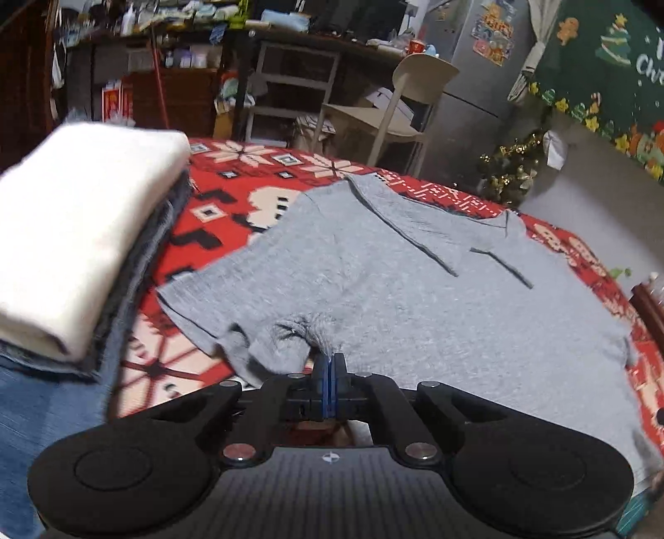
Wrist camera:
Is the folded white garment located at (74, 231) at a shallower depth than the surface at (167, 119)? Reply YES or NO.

YES.

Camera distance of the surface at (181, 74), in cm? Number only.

114.9

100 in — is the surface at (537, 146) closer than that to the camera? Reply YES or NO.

YES.

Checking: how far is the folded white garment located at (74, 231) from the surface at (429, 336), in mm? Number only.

237

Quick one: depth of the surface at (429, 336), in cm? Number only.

21.7

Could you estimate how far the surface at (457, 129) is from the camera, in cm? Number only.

143.6

